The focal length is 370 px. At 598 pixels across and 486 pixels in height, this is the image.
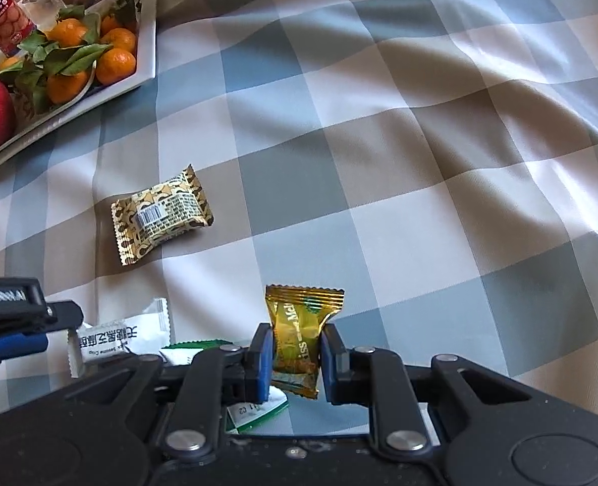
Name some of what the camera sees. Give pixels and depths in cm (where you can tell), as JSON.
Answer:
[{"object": "leopard-print packet", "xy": [158, 214], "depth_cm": 23.7}, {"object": "fruit tray", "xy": [150, 60], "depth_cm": 29.6}, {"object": "green-and-white packet", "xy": [186, 351]}, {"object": "gold candy", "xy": [300, 338], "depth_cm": 13.9}, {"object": "checked counter", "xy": [438, 162], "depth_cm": 23.1}]

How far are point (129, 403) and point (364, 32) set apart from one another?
0.298 meters

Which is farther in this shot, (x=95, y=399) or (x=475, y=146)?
(x=475, y=146)

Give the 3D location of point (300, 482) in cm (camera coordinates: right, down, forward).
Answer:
(0.0, 3.5, 4.8)

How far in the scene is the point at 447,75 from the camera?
0.245 meters

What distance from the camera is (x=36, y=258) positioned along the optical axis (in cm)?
27.5

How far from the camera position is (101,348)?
20.9cm

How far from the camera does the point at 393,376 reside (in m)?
0.081

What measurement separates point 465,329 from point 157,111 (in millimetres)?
291

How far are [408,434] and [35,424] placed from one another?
0.221 feet

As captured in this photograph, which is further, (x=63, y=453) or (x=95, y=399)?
(x=95, y=399)

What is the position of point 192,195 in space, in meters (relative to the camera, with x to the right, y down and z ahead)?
(-0.073, -0.033, 0.251)

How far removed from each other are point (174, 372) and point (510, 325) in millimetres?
188

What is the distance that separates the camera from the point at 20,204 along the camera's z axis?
30.2cm

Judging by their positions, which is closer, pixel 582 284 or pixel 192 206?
pixel 582 284

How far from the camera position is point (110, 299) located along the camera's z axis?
0.245 metres

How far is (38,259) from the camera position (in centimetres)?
27.4

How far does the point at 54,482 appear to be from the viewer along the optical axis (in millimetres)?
39
